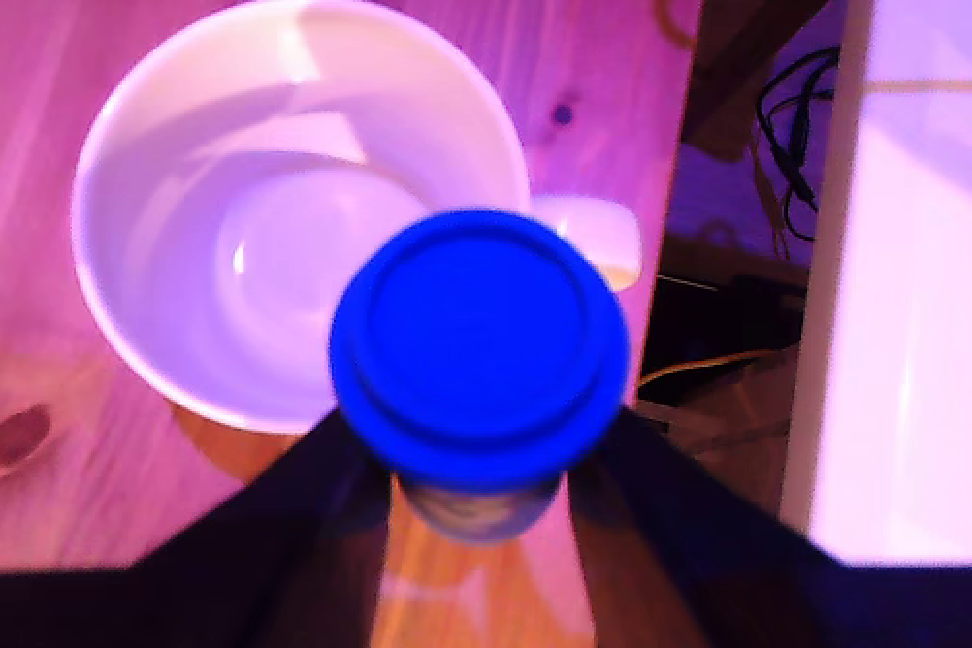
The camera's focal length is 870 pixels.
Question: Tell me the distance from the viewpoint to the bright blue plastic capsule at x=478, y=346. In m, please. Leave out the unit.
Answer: 0.083

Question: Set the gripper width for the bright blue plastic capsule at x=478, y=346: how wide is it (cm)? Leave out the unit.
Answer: 2.7

